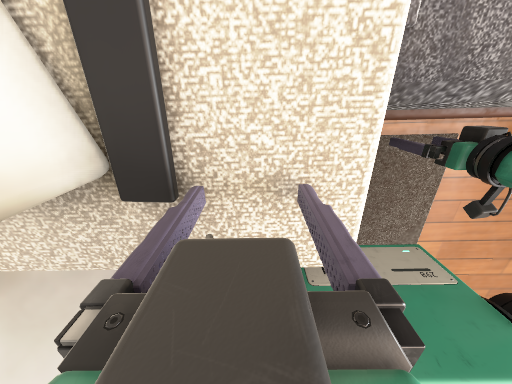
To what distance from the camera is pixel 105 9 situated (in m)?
0.118

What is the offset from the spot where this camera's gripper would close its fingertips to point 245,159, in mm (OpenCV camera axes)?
(-5, -30, 1)

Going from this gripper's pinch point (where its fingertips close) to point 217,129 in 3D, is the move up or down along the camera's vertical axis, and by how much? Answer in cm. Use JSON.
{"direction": "up", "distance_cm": 5.3}

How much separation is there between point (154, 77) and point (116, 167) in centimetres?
7.8

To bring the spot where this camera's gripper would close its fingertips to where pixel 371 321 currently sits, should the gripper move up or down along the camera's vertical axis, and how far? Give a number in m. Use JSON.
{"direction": "down", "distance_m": 0.033}

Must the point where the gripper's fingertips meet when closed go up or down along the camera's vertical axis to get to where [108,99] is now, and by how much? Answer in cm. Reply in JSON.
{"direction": "up", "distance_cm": 6.8}

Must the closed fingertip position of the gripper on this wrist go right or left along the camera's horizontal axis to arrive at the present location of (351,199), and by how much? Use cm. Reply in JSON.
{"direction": "right", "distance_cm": 9.6}

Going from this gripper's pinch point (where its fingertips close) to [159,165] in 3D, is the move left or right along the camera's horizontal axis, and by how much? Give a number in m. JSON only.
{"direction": "left", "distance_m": 0.075}

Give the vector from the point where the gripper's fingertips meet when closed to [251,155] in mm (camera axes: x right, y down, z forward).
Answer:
(0, -33, 0)

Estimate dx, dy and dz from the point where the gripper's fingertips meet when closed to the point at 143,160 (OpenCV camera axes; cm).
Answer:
(-8.7, -2.7, -1.2)

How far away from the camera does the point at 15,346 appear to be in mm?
594

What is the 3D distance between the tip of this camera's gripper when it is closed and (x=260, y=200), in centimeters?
2.0

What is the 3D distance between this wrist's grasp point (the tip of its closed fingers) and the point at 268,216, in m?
0.037

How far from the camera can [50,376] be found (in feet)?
2.264

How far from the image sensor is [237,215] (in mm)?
193

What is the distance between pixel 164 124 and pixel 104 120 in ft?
0.141

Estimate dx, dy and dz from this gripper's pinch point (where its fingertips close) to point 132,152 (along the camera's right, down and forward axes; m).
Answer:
(-0.095, -0.033, -0.015)

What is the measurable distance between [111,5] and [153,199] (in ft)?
0.433

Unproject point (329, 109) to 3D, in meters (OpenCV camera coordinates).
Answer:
(0.058, -0.066, 0.153)

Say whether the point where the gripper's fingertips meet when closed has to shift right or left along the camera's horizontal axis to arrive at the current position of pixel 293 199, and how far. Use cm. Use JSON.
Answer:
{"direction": "right", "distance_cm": 4.0}
